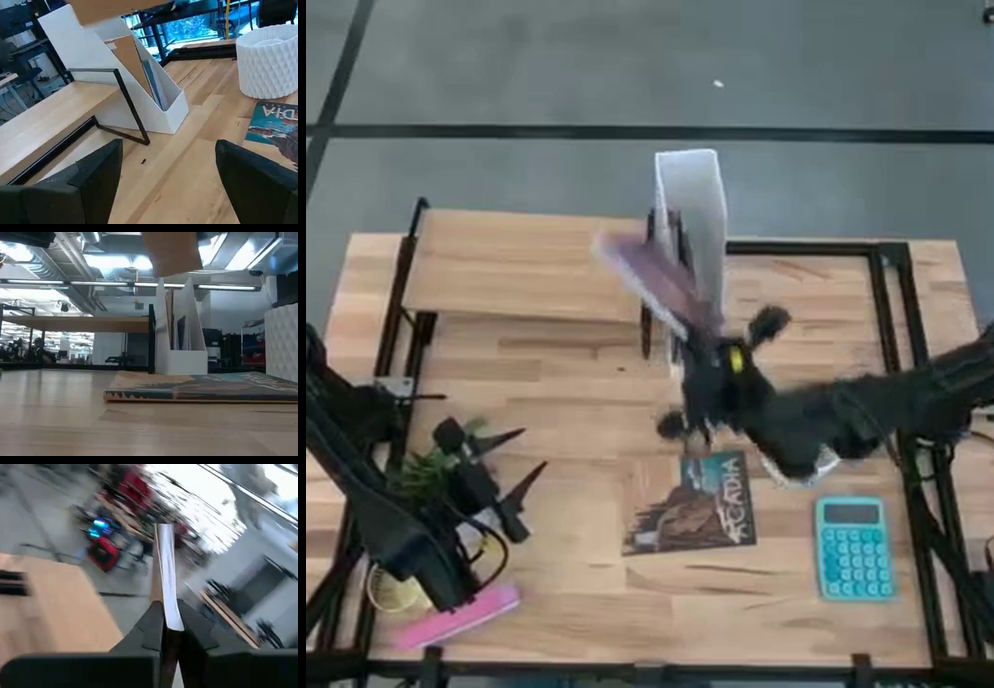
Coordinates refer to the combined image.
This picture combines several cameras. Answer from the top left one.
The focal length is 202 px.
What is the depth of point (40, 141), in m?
0.293
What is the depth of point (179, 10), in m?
2.529
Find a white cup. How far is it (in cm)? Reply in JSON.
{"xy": [268, 59], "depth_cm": 39.0}
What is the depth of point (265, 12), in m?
0.513
